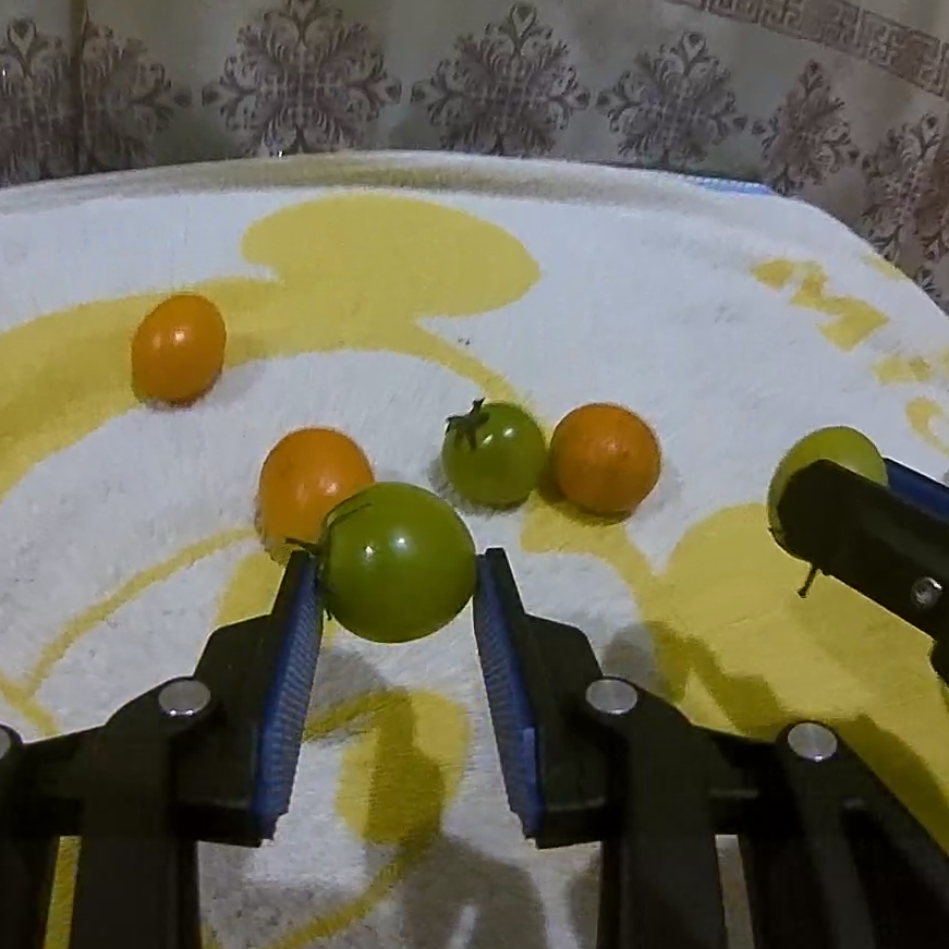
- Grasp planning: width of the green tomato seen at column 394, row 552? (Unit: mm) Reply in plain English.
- Side to side, the width of the green tomato seen at column 394, row 552 is about 28 mm.
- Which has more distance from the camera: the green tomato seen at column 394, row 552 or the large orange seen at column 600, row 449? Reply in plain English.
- For the large orange seen at column 600, row 449 versus the green tomato seen at column 394, row 552, the deeper object is the large orange.
